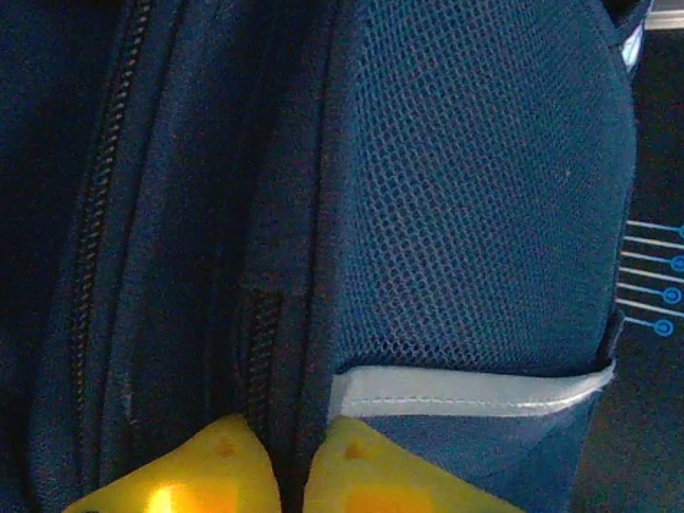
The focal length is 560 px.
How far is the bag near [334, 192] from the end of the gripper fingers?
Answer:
Something like 4.4 centimetres.
